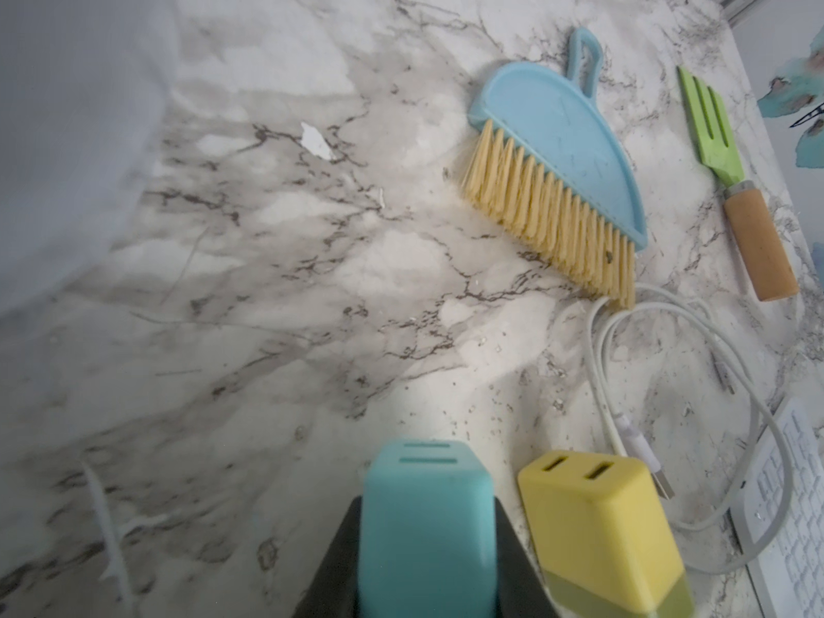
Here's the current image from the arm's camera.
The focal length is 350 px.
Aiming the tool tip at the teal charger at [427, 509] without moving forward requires zero centimetres to the right and three centimetres up.
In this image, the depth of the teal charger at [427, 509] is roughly seven centimetres.
